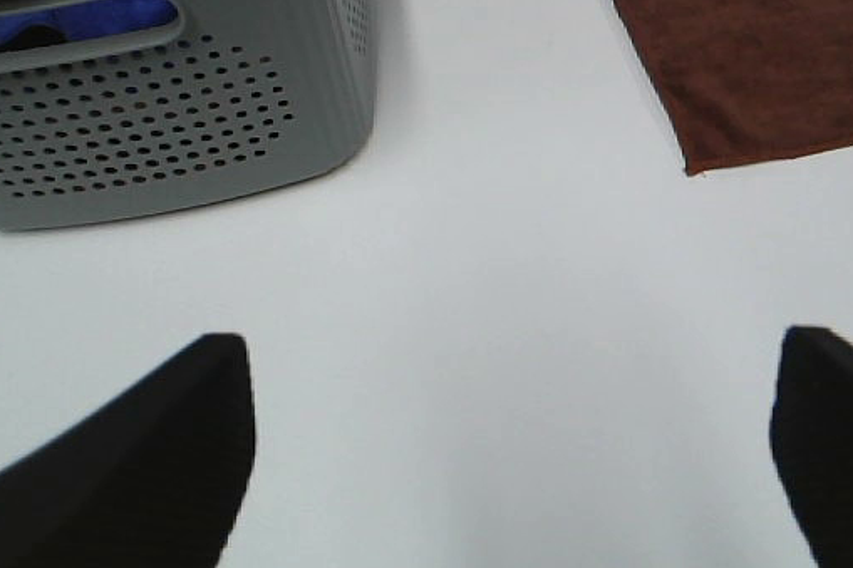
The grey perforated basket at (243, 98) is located 0.32 meters from the end effector's fingertips.
